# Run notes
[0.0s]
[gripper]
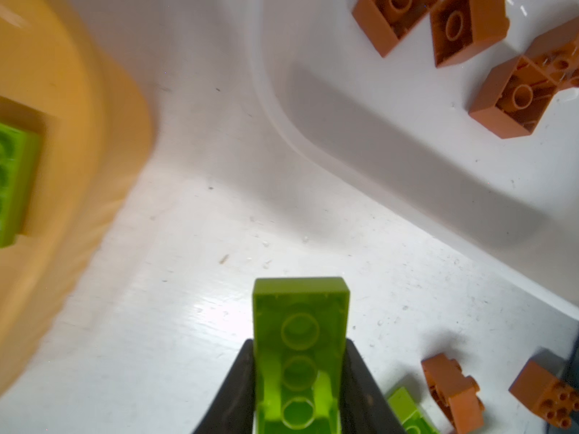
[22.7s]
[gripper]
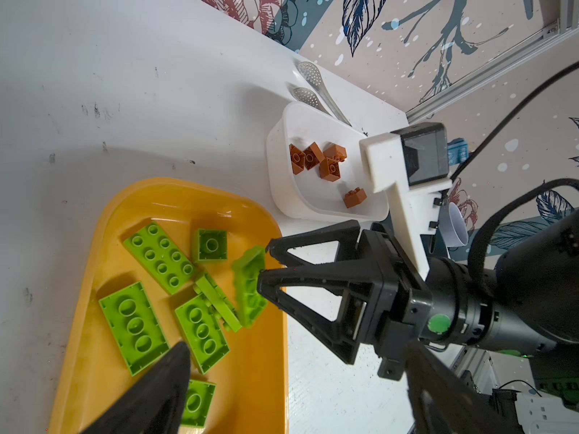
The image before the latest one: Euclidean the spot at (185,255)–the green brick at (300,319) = 11.3 centimeters
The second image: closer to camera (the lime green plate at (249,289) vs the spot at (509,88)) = the lime green plate at (249,289)
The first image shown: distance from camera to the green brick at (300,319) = 8.0 centimeters
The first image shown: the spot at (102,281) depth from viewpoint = 16.5 centimeters
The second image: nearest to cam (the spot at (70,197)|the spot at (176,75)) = the spot at (70,197)
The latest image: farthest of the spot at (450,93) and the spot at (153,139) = the spot at (450,93)
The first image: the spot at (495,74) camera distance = 14.7 centimeters
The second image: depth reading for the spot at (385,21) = 51.4 centimeters
